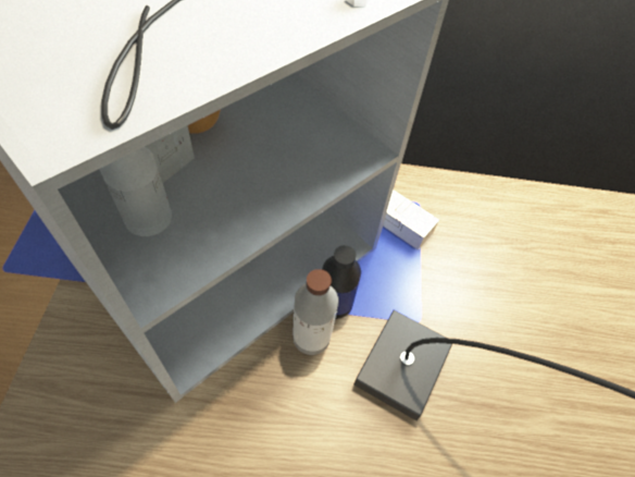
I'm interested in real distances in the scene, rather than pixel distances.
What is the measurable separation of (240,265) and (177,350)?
238 millimetres

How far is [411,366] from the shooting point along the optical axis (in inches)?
26.78

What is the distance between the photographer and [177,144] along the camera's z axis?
0.567 m

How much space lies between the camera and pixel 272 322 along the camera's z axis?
725mm

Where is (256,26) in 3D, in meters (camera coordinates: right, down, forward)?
(-0.049, -0.171, 0.397)

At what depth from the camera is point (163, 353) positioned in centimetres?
68.9

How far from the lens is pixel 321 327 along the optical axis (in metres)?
0.633

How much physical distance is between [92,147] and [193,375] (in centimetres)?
44.0

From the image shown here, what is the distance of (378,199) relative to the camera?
0.721 metres

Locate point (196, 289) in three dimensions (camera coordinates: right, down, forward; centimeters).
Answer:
(-12.6, 5.3, 50.5)

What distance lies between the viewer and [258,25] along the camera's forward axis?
0.398 m

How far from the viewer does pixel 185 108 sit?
338 millimetres

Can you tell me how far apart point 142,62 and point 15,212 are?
1.907m

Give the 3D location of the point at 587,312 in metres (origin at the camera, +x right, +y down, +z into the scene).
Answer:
(0.448, 0.122, 0.780)

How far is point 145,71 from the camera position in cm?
35.7
